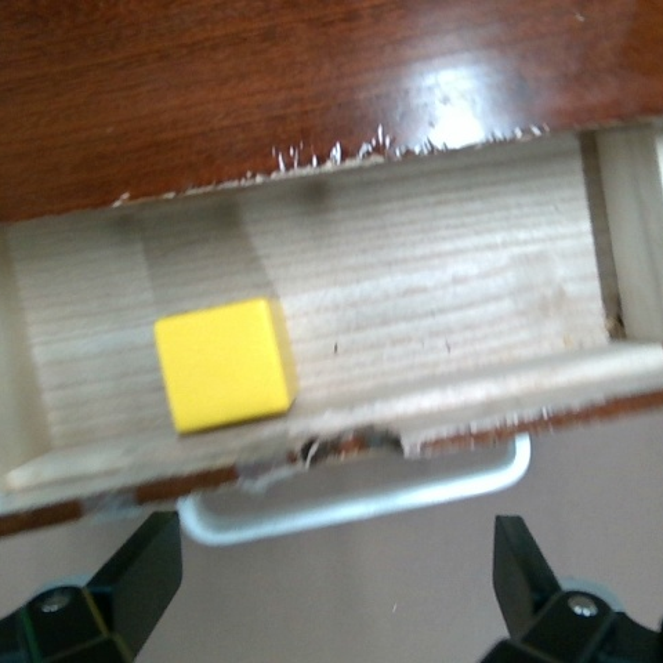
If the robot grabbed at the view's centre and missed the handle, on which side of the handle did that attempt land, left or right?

right

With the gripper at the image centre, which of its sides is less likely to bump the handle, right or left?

right

